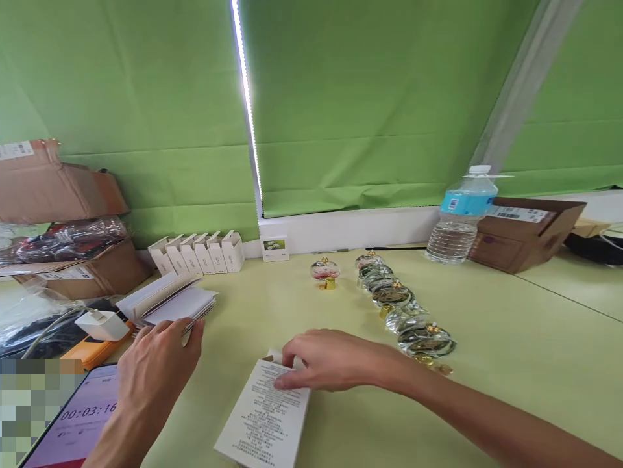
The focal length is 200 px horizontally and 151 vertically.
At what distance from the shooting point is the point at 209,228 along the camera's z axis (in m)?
0.534

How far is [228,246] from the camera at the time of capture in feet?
1.662

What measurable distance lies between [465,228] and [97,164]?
3.149 feet

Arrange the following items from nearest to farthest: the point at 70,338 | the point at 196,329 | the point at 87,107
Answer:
the point at 196,329, the point at 70,338, the point at 87,107

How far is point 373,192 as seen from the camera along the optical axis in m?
0.711

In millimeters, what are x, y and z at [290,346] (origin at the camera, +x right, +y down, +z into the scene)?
(-28, 185, 257)

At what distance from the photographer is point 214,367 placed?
0.299 metres

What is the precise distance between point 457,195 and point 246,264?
1.863 feet

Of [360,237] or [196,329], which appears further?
[360,237]

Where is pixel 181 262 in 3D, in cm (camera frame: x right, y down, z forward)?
(-34.7, 10.2, 49.1)

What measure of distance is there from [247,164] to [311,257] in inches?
15.42

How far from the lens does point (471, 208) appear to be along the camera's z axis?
0.517m

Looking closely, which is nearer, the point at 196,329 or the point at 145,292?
the point at 196,329

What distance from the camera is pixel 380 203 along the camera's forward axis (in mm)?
741

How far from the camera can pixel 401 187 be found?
72.9 centimetres

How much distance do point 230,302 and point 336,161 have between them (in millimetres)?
590

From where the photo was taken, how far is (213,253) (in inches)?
19.67

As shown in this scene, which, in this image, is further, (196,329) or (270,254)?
(270,254)

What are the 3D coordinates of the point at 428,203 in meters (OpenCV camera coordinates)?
(0.391, -0.142, 0.777)

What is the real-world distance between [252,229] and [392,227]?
0.440 metres

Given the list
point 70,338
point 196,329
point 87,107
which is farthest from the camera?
point 87,107

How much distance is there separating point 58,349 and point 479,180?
3.023ft

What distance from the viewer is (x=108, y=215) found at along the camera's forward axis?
408mm
